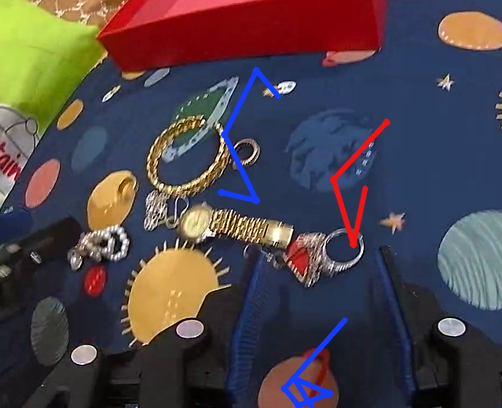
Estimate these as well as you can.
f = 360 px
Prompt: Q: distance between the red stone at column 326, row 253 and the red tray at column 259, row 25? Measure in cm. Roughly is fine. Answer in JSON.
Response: {"answer_cm": 16}

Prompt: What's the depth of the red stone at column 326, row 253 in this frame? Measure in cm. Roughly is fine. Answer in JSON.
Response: {"answer_cm": 17}

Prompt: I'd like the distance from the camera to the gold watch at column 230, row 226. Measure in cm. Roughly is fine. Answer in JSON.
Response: {"answer_cm": 19}

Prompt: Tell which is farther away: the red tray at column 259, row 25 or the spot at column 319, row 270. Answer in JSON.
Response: {"answer": "red tray at column 259, row 25"}

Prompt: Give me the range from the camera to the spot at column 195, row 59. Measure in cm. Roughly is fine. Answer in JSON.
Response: {"answer_cm": 28}

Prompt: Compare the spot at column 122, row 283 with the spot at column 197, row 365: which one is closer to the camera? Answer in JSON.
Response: {"answer": "spot at column 197, row 365"}

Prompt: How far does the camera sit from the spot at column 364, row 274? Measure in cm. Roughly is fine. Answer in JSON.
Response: {"answer_cm": 16}

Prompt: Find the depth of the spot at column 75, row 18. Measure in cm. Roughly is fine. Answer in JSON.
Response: {"answer_cm": 36}

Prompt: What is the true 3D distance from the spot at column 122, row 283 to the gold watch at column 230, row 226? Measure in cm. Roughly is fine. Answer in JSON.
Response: {"answer_cm": 8}

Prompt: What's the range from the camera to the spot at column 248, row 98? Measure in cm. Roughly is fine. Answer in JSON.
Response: {"answer_cm": 24}

